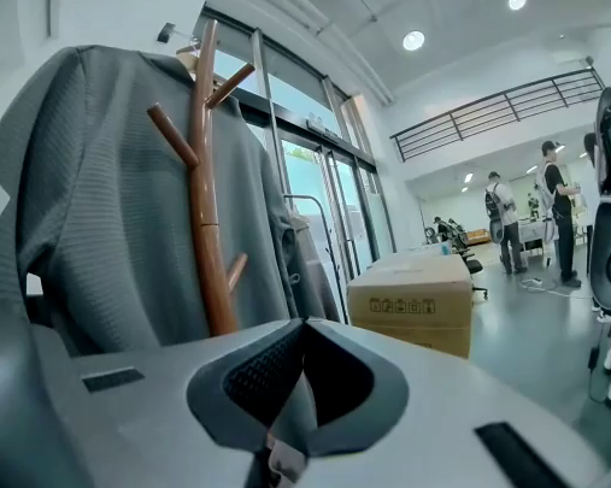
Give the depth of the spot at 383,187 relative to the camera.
3.46 metres.
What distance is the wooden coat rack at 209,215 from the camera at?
0.21 metres.
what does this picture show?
a wide-angle view of a bright indoor space with a grey garment on a wooden rack, a cardboard box, glass doors and a few people standing in the background.
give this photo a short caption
coat rack and box in a bright workspace
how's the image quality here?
it's brightly lit but a bit soft, with wide-angle distortion and a cool greenish tint.
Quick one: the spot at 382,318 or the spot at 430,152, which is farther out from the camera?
The spot at 430,152.
